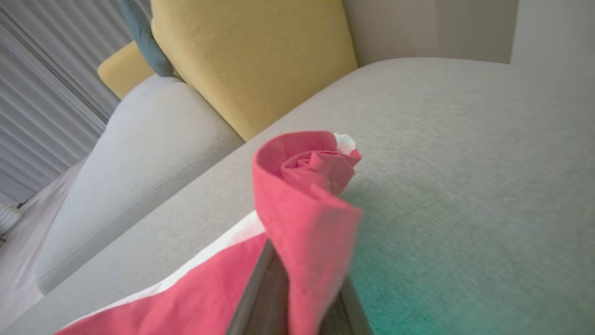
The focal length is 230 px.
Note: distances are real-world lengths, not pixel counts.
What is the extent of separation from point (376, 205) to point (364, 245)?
3.4cm

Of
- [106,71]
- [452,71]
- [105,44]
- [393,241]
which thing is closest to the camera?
[393,241]

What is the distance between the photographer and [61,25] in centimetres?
227.7

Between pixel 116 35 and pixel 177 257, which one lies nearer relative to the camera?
pixel 177 257

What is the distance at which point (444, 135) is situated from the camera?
195 mm

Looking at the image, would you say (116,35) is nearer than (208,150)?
No

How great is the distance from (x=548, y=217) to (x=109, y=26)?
3761 millimetres

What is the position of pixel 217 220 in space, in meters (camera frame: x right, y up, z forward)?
(-0.083, -0.036, 0.237)

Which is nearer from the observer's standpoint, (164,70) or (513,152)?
(513,152)

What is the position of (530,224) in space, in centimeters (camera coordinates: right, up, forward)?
(13.6, -2.2, 12.8)

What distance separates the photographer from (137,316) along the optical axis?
0.156m

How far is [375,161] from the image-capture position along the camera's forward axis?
0.670 feet

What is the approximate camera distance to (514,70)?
223mm

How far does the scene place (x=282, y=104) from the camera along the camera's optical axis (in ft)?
1.513

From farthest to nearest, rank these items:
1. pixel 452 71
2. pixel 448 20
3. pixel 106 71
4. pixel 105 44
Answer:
1. pixel 105 44
2. pixel 106 71
3. pixel 448 20
4. pixel 452 71

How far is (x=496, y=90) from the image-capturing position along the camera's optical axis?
21.0 centimetres

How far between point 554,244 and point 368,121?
17.9 centimetres

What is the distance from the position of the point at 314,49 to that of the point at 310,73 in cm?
4.3

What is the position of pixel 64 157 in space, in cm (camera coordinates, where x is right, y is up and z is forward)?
(-295.7, 37.1, 278.9)

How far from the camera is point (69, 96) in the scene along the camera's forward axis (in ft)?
8.399

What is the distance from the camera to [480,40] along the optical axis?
39.0 centimetres

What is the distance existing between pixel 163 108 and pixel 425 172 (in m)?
0.958

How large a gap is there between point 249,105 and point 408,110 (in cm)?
30.4
